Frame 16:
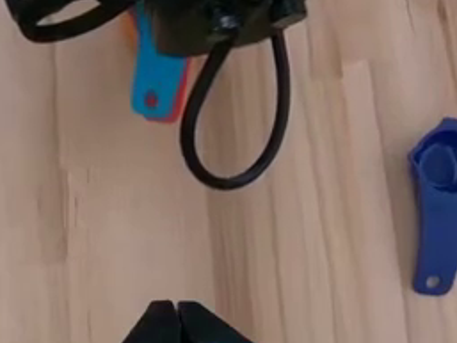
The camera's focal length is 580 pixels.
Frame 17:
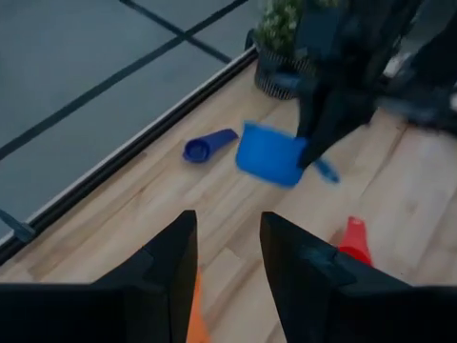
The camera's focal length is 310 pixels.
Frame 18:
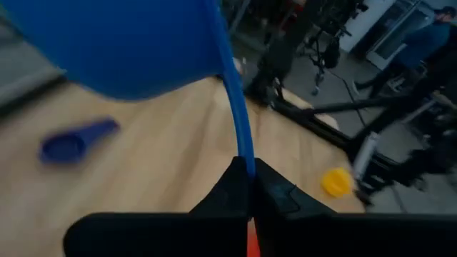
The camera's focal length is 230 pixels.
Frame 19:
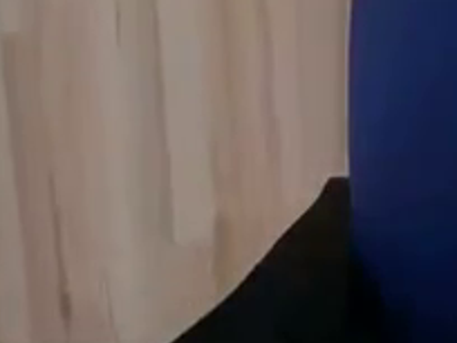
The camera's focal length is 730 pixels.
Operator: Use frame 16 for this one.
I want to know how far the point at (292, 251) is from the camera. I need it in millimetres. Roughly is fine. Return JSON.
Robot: {"answer_mm": 466}
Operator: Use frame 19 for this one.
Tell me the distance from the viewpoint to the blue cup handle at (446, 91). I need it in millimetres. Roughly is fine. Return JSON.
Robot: {"answer_mm": 66}
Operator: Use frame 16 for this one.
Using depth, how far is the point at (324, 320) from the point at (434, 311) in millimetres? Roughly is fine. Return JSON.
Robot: {"answer_mm": 87}
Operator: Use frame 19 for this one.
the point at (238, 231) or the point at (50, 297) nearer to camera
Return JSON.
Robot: {"answer": "point at (238, 231)"}
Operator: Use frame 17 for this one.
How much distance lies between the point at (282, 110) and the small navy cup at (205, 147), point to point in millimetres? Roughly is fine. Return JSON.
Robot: {"answer_mm": 217}
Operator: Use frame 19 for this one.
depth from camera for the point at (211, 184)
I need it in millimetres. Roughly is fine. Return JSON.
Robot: {"answer_mm": 359}
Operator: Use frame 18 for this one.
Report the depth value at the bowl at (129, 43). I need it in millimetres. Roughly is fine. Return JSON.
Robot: {"answer_mm": 77}
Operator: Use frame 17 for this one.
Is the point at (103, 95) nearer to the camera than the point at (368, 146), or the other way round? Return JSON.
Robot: {"answer": "point at (368, 146)"}
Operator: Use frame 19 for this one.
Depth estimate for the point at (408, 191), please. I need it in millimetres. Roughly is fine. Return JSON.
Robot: {"answer_mm": 74}
